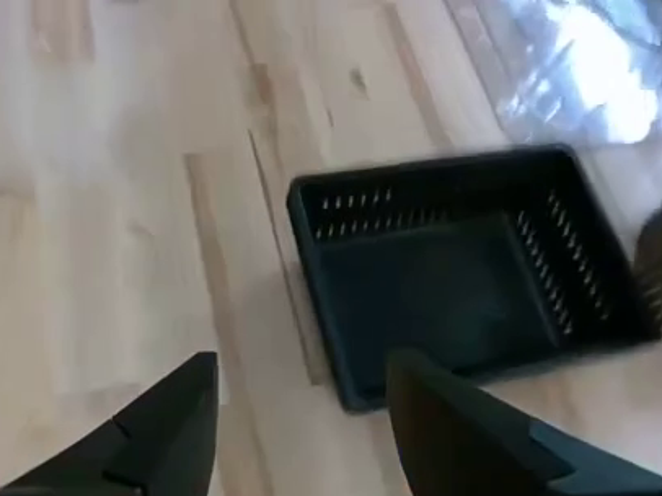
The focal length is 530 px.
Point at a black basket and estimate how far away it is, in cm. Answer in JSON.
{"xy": [463, 279], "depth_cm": 29.8}
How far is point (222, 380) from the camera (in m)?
0.281
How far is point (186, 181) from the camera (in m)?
0.323
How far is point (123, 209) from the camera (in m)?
0.312
